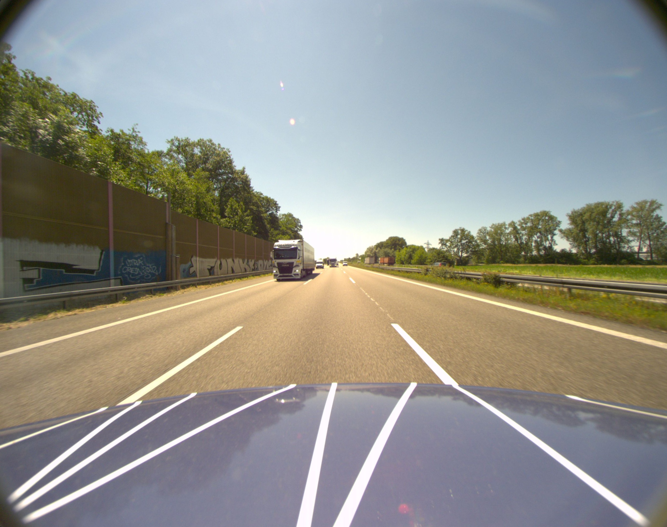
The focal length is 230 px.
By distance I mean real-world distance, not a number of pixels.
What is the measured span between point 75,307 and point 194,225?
12.7m

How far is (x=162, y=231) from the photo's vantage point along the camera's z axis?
15469 millimetres

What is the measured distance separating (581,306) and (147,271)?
20252mm

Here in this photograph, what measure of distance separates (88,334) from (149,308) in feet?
13.0

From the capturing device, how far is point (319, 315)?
729cm

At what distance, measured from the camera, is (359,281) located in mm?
18877

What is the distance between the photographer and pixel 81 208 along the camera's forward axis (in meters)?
10.6

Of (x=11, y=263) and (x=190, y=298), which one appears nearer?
(x=11, y=263)

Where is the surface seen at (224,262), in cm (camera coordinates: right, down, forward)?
(-1283, -41, 2721)

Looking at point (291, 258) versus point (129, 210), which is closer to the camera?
point (129, 210)

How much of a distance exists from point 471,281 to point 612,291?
25.8 feet

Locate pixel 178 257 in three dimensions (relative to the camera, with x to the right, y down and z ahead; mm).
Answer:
(-10929, -626, 16383)

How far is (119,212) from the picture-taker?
12.5 meters

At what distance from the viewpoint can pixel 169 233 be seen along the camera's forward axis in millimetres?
15771

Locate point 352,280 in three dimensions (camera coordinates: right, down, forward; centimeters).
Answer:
(151, 125, 2027)

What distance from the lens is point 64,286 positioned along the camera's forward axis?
994 centimetres

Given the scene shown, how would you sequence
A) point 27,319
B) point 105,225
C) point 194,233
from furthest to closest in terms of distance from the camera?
point 194,233, point 105,225, point 27,319

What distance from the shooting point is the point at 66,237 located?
32.9 ft

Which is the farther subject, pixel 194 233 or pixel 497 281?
pixel 194 233

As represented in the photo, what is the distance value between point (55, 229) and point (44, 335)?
6201 millimetres

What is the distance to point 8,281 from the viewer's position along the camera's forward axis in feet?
26.9

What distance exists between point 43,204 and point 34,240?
1481 mm

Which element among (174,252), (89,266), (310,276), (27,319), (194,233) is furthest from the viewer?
(310,276)
